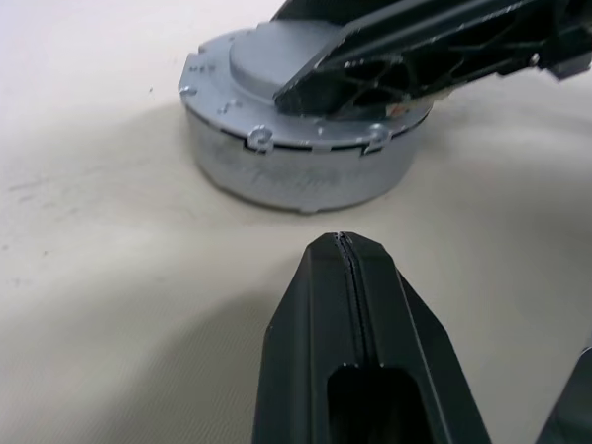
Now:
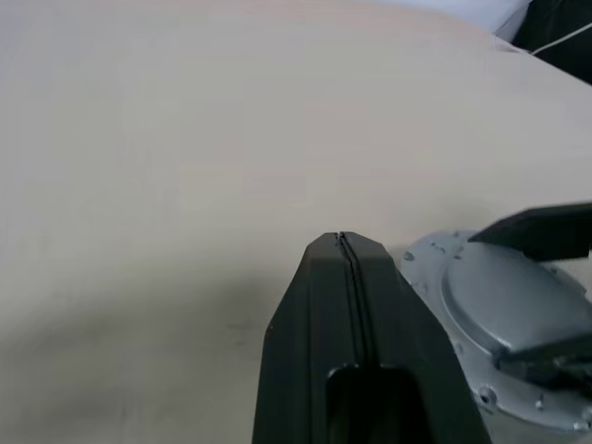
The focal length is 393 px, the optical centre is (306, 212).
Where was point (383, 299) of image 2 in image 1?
on the gripper
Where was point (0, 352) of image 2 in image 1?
out of view
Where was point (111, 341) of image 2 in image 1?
out of view
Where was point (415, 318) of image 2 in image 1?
on the gripper
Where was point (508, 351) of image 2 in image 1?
[284, 84]
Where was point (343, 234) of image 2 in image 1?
on the gripper
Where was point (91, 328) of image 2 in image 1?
out of view
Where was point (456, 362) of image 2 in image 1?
on the gripper
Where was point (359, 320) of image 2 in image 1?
on the gripper
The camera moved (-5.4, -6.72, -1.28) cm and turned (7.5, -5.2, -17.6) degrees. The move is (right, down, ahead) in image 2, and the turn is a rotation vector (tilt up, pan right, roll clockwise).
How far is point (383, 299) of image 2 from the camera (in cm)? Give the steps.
Same point in image 1: it moves with the camera, so can't triangulate
Depth ~ 6.5 cm
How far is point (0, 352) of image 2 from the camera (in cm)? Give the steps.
Same point in image 1: out of view, so can't triangulate
Depth ~ 12.0 cm
